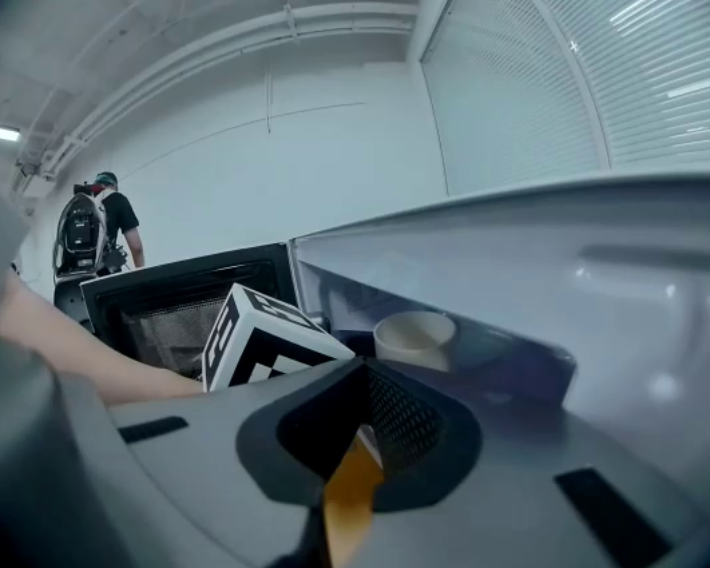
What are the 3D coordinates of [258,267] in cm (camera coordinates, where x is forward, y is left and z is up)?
(27.2, 13.7, 2.1)

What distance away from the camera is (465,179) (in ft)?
3.721

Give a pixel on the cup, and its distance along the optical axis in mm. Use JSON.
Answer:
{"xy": [415, 334], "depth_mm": 224}

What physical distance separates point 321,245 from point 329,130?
1976 mm

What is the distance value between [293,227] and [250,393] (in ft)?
6.021

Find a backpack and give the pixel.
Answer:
(92, 229)

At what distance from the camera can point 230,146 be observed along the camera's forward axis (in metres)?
1.565

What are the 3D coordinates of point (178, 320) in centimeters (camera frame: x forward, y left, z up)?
(25.3, 26.7, -6.0)

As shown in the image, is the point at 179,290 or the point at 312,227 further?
the point at 312,227

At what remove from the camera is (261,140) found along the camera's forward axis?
1.566 metres

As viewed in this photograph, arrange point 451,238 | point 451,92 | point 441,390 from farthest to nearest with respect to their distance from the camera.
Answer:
point 451,92 → point 441,390 → point 451,238

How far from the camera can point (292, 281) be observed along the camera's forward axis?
294mm

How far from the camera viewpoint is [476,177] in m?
1.018

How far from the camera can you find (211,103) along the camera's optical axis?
143.5cm

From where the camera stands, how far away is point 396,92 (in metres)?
1.452

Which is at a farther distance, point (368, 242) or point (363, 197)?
point (363, 197)

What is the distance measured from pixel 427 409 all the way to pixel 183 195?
102.38 inches

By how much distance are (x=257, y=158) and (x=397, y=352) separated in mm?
2122

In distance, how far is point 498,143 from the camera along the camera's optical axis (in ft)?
2.458
